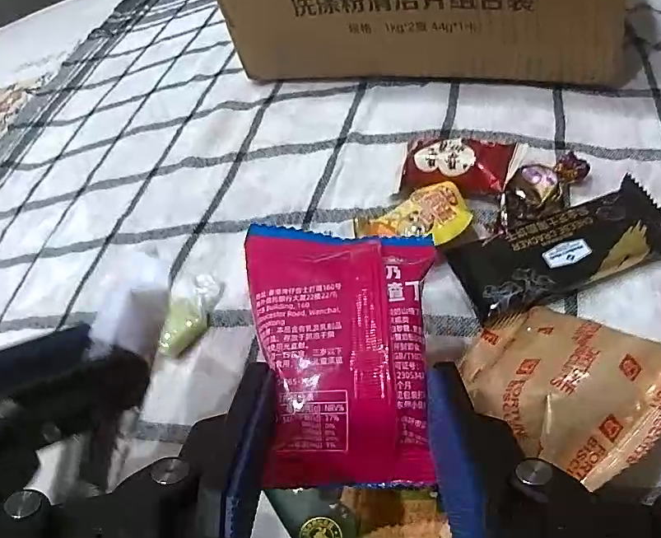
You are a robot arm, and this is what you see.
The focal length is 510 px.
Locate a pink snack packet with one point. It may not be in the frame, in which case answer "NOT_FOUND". (339, 332)
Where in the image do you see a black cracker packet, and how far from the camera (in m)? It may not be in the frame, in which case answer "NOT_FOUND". (565, 258), 0.178 m
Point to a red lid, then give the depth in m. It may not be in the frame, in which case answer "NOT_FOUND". NOT_FOUND
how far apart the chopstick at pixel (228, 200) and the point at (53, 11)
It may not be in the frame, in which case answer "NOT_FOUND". NOT_FOUND
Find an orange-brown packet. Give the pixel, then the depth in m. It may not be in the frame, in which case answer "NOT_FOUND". (582, 390), 0.118 m
